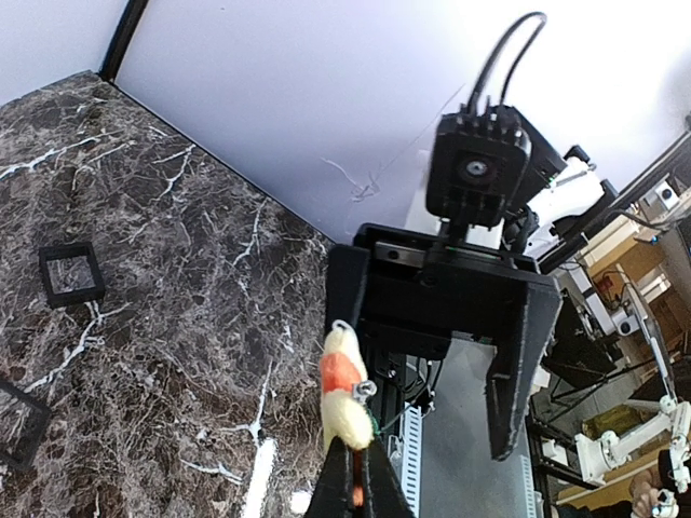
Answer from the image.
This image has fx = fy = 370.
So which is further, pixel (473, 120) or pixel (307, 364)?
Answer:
pixel (307, 364)
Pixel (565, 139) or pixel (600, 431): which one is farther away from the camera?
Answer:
pixel (600, 431)
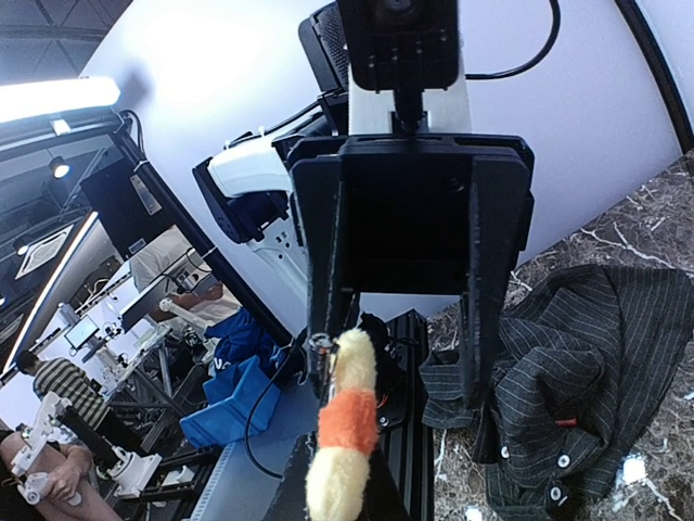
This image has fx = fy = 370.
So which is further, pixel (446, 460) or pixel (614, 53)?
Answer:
pixel (614, 53)
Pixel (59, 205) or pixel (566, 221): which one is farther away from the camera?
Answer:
pixel (59, 205)
